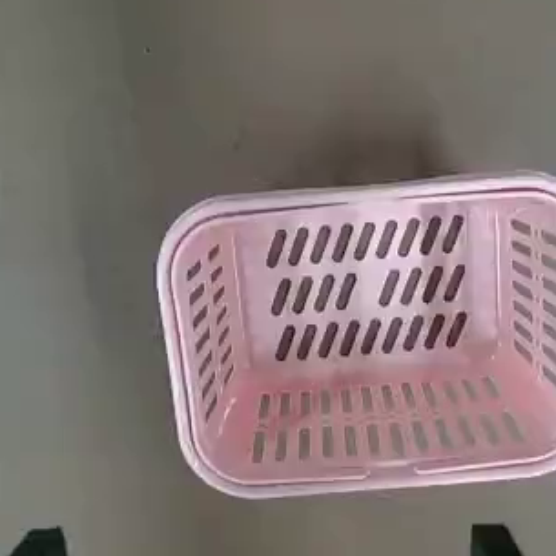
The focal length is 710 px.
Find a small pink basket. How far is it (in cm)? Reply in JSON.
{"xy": [370, 336], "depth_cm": 60.6}
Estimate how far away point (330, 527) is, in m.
0.645
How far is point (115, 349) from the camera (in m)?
0.610
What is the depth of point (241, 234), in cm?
58.3
